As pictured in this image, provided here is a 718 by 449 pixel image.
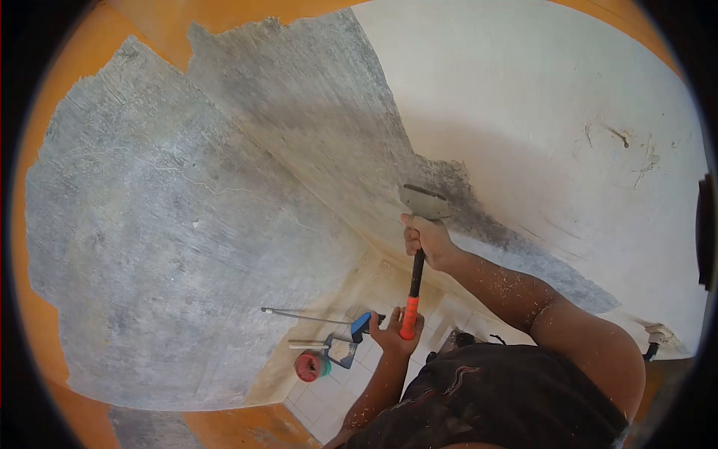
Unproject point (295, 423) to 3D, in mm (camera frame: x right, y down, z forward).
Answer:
(-689, 1954, 1667)

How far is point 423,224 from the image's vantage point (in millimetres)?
368

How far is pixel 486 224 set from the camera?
403 mm

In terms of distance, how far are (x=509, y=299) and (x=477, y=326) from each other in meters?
1.59

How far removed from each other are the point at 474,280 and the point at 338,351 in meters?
1.93

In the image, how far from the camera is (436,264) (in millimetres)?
368

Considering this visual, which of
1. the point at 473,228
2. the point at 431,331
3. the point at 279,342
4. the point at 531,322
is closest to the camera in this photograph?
the point at 531,322

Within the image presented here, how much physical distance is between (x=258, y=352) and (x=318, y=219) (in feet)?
3.48

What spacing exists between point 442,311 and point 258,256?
1457mm

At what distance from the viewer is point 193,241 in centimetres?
78.2

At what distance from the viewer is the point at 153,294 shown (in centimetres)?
67.5

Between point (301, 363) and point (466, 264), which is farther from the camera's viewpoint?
point (301, 363)

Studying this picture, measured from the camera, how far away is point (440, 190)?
1.315 ft

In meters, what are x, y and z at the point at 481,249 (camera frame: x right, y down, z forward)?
(0.294, 0.044, 0.519)

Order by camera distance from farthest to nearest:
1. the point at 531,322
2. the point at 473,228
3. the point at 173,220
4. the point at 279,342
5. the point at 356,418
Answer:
the point at 279,342, the point at 173,220, the point at 473,228, the point at 356,418, the point at 531,322

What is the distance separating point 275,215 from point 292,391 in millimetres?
1894

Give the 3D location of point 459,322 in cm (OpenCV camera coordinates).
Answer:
(77.4, 73.2, 163.9)

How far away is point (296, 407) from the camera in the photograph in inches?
70.47

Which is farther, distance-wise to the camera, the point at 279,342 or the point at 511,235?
the point at 279,342

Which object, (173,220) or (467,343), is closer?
(173,220)

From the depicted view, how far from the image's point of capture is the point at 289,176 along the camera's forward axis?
1036 millimetres

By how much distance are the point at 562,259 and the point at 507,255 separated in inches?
6.29

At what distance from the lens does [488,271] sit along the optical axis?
0.33 m
